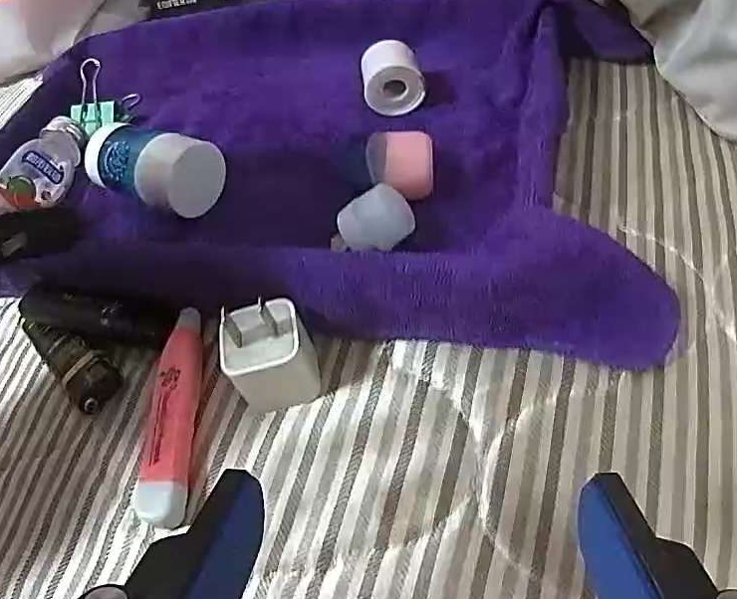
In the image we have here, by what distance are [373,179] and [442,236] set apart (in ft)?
0.118

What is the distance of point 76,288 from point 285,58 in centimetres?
18.9

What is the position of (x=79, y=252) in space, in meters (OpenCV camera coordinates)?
(-0.118, -0.020, 0.230)

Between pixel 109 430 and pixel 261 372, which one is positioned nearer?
pixel 261 372

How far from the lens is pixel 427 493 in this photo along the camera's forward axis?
179 mm

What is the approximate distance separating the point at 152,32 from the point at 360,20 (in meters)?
0.148

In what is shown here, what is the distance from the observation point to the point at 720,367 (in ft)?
0.596

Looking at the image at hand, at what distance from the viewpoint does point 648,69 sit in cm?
29.3

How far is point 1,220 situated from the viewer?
0.180 metres

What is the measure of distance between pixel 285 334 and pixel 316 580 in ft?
0.254

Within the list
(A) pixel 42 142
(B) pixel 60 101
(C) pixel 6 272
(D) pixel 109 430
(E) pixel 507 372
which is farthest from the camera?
(B) pixel 60 101

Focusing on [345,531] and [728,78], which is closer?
[345,531]

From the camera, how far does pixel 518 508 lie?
169mm

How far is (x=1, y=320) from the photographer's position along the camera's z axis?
0.896 feet

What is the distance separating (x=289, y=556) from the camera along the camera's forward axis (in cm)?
17.5

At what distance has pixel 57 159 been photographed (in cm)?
30.6

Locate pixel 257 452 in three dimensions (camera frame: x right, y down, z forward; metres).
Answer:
(-0.038, 0.051, 0.200)

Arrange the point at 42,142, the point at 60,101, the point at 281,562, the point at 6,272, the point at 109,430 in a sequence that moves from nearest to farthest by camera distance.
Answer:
the point at 281,562 → the point at 109,430 → the point at 6,272 → the point at 42,142 → the point at 60,101

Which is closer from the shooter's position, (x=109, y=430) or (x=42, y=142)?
(x=109, y=430)

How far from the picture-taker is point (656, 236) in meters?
0.222

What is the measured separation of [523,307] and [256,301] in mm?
94

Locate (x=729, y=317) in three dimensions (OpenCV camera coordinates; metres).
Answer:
(0.129, 0.006, 0.193)

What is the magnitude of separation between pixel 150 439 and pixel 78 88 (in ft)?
0.954
